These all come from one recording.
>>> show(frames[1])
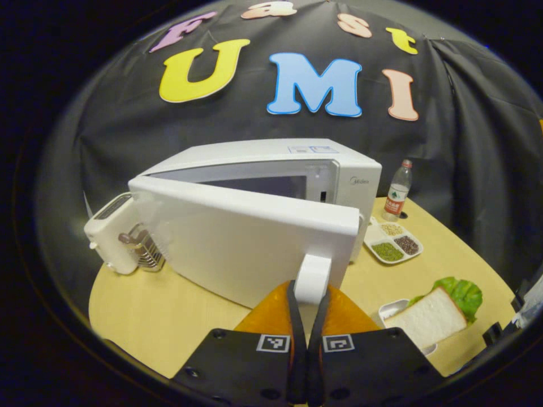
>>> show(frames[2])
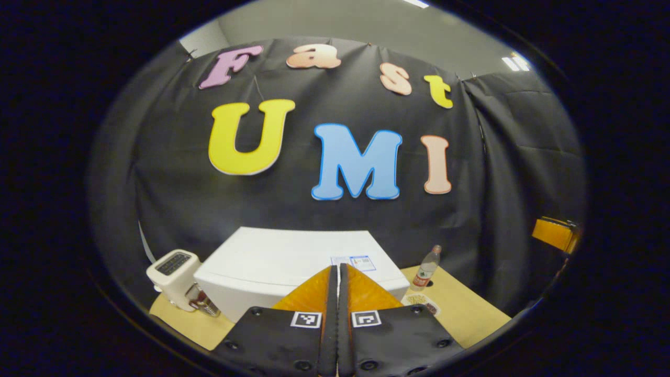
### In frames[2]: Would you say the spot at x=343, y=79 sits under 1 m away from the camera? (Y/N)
Y

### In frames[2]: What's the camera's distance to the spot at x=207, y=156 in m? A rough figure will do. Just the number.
0.49

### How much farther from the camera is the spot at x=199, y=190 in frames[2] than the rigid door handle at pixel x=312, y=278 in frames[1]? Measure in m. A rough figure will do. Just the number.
0.37

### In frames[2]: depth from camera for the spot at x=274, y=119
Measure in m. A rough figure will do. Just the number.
0.54

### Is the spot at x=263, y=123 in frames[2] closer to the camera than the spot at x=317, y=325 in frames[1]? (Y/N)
N

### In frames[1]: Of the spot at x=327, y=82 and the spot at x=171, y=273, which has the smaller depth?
spot at x=171, y=273

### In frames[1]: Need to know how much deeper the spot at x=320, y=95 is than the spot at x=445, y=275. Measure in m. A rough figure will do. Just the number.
0.28

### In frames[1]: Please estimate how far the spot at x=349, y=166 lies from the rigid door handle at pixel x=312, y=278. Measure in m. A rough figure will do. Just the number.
0.21

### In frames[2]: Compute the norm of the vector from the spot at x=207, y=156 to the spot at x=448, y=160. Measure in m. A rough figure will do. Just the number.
1.09

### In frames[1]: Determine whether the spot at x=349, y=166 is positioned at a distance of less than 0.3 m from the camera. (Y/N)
Y

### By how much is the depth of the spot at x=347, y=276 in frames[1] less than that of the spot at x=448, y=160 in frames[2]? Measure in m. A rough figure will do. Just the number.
0.35

